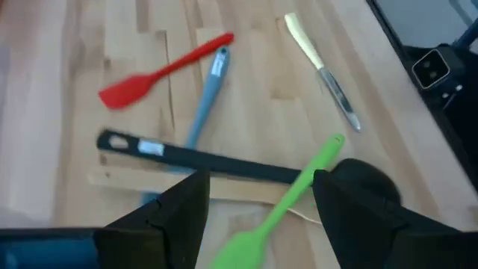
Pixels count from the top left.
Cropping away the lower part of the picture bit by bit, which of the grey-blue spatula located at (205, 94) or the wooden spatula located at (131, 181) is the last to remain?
the grey-blue spatula
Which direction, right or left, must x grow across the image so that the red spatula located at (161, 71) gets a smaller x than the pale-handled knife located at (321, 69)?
right
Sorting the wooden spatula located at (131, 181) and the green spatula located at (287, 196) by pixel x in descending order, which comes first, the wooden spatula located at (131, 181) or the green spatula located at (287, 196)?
the green spatula
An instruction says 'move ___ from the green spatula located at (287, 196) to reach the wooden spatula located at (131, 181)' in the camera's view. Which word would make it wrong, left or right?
right
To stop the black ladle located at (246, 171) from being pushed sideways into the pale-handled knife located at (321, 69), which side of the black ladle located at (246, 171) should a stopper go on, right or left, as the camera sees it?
right
